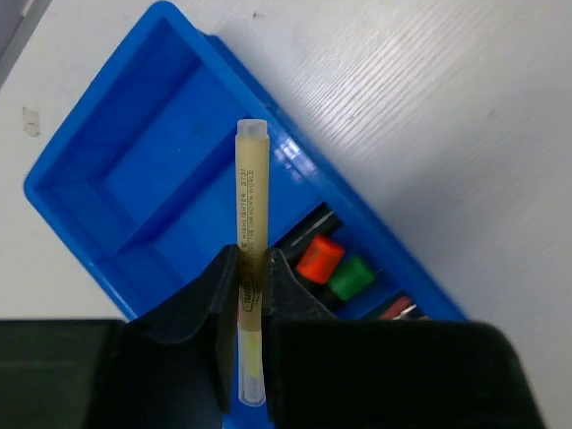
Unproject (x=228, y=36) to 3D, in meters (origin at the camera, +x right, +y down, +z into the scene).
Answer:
(-0.049, -0.152, 0.327)

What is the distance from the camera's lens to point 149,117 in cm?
35.2

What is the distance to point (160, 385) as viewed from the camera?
0.156ft

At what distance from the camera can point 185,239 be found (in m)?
0.374

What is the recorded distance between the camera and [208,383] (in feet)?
0.204

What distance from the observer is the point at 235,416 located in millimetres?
316

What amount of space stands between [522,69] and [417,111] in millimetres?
74

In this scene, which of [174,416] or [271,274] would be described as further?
[271,274]

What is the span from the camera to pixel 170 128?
1.158ft

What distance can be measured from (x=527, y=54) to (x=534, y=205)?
109 mm

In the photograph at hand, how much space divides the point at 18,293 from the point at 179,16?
1.302 ft

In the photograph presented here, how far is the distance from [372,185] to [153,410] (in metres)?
0.296

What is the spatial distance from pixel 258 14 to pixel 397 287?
25.2cm

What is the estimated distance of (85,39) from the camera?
1.185 feet

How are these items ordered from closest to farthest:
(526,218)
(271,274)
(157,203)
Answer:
(271,274) < (526,218) < (157,203)

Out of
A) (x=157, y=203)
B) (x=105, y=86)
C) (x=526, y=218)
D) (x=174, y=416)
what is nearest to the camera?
(x=174, y=416)

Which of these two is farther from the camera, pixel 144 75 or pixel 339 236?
pixel 339 236

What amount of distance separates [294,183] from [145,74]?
149 mm

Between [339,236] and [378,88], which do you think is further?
[339,236]

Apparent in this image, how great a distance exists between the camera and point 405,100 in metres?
0.305

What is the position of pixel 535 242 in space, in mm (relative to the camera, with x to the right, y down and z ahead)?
(191, 22, 304)

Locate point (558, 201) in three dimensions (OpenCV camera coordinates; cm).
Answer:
(20.2, -1.0, 29.4)

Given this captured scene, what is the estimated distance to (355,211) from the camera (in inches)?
9.94
